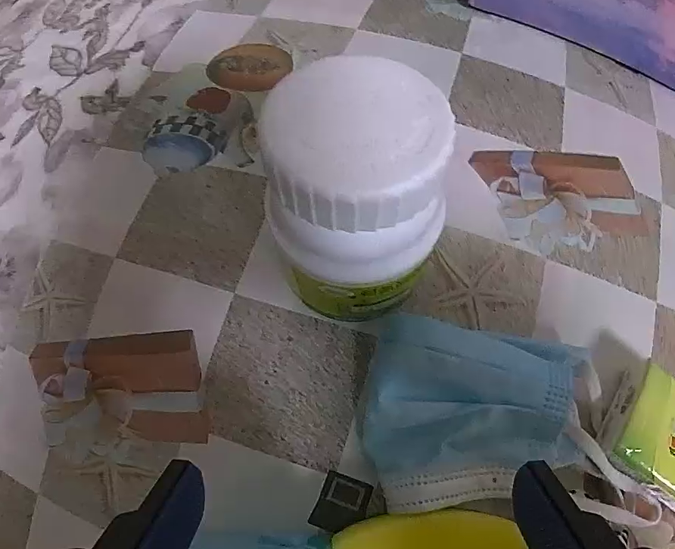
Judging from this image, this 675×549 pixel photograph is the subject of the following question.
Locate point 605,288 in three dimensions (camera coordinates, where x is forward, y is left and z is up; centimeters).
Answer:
(20.0, -13.1, -0.3)

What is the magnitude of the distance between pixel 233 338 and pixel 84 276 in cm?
8.9

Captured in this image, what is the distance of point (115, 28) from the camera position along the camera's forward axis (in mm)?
286

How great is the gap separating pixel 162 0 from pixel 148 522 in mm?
355

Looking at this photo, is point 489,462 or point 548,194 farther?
point 548,194

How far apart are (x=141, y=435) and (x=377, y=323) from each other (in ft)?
0.377

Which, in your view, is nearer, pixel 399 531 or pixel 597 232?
pixel 399 531

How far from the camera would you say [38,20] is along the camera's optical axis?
30.9cm

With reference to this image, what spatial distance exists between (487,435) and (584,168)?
6.26 inches

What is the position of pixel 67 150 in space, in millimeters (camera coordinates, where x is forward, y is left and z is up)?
(242, 163, 81)

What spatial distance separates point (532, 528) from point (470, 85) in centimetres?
23.3

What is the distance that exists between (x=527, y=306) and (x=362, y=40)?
0.187m

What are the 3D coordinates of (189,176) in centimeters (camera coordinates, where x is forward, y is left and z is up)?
(22.9, 7.6, 5.2)

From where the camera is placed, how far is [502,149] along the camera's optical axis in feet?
0.753

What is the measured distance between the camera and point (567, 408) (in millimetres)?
161

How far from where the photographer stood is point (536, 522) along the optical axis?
3.46 inches

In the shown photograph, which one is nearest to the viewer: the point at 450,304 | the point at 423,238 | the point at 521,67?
the point at 423,238

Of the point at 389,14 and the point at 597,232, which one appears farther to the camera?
the point at 389,14

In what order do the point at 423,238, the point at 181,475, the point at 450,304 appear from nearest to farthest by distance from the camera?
the point at 181,475
the point at 423,238
the point at 450,304

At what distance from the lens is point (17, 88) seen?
27.3 cm

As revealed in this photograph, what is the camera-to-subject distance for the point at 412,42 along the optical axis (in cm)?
26.2

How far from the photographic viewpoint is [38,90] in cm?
26.8

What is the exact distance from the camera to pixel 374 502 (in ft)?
0.555
